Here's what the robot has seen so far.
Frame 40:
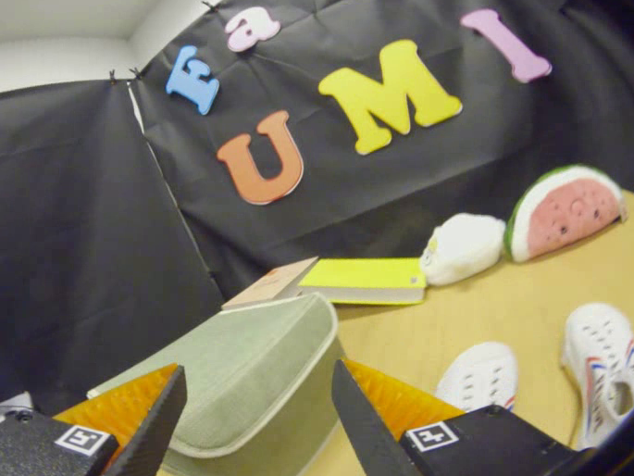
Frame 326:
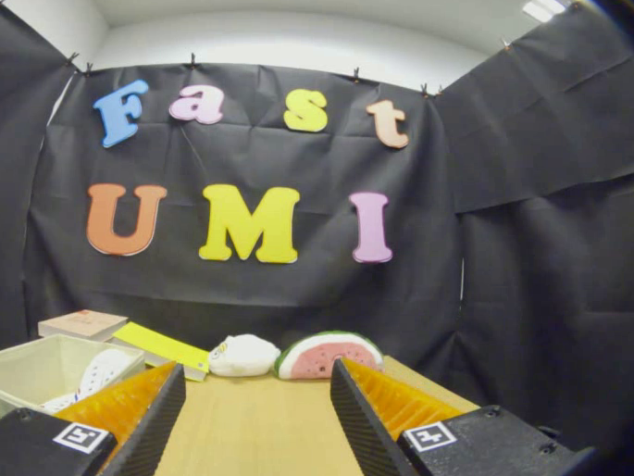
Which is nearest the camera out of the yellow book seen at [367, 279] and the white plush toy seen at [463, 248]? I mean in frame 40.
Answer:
The white plush toy.
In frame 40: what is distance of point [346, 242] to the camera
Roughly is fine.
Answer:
942 mm.
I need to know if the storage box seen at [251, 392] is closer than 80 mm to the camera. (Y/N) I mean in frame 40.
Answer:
N.
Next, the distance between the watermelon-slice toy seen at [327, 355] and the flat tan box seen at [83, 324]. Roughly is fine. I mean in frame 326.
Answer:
655 mm.
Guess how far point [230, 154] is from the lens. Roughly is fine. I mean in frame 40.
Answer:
1037 mm.
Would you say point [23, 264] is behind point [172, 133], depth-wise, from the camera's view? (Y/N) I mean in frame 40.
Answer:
N.
